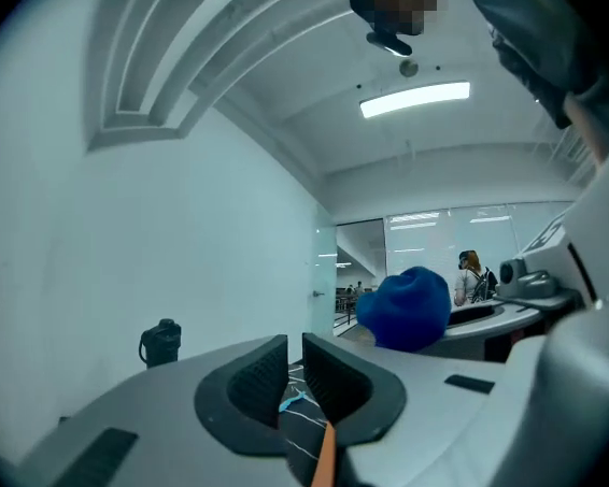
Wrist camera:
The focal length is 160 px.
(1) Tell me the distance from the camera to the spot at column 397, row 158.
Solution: 2.4m
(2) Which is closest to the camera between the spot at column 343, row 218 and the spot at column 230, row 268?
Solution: The spot at column 230, row 268
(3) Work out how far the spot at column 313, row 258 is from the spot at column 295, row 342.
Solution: 1.1m
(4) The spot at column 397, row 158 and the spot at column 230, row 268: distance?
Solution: 3.0m
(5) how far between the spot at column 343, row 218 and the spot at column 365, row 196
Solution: 0.5m
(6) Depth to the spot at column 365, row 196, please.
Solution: 2.7m
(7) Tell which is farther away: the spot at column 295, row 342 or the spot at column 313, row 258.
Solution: The spot at column 313, row 258
